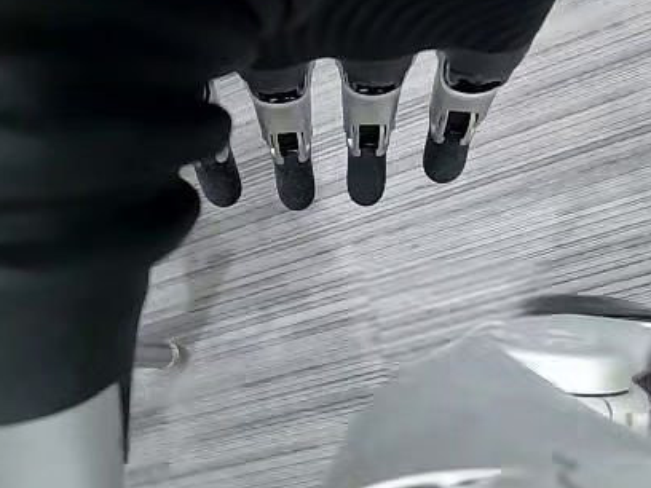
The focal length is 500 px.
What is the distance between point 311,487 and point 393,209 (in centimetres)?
37.9

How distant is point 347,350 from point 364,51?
599 millimetres

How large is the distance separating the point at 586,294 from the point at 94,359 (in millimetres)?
626

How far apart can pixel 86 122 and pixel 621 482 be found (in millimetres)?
197

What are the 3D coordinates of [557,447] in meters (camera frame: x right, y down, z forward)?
(0.081, 0.071, 0.175)

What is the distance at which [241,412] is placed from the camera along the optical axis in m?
0.69

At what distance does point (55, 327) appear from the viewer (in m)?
0.05

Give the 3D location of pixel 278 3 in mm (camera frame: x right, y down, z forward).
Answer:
(-6, -29, 61)

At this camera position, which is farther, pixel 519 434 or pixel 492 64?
pixel 519 434

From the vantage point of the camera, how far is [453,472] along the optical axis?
165mm

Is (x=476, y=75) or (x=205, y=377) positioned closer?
(x=476, y=75)

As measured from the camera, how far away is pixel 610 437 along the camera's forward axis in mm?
190

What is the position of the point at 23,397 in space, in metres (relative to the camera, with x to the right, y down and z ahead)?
(-0.032, 0.016, 0.052)

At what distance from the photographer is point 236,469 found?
0.69 meters

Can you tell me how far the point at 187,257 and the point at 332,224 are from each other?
0.759ft

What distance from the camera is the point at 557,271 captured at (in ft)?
1.96

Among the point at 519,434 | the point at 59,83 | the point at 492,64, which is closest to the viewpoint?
the point at 59,83

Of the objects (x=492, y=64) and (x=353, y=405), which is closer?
(x=492, y=64)

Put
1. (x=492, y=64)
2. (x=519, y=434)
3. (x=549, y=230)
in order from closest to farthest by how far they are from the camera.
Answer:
(x=492, y=64), (x=519, y=434), (x=549, y=230)

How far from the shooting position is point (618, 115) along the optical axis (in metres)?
0.60

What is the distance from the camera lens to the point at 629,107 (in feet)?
1.98

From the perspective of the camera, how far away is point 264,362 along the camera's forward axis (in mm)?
691

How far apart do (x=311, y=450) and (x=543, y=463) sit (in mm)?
536
